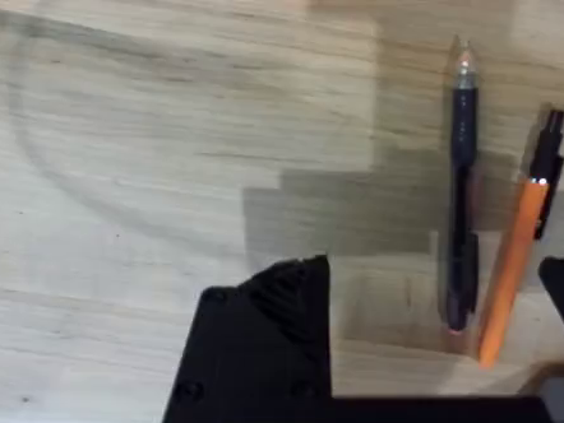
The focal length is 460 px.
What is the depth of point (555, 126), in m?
0.212
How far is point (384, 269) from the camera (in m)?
0.247
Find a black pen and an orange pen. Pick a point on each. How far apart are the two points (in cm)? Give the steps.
Black pen: at (461, 288), depth ~ 24.3 cm
Orange pen: at (546, 163), depth ~ 21.7 cm
Gap across the image ~ 7.0 cm
Depth gap = 24.3 - 21.7 = 2.6 cm
Total distance = sqrt(gap across the image**2 + depth gap**2) = sqrt(7.0**2 + 2.6**2) = 7.5 cm
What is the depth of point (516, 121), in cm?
21.8
